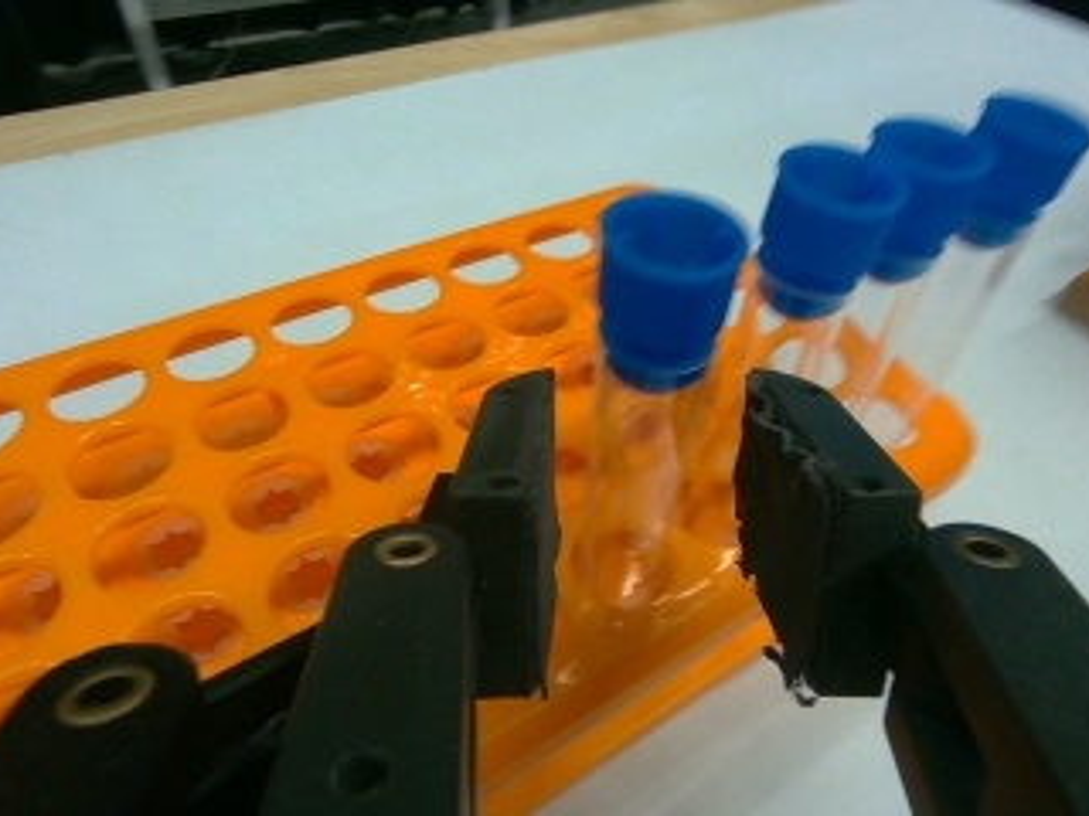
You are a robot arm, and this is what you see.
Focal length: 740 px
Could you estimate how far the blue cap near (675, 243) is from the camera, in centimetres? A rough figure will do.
8 cm
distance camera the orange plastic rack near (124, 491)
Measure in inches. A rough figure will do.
6 in
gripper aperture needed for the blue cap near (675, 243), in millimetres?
13 mm
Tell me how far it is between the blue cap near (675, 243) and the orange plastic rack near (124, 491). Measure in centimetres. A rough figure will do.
12 cm
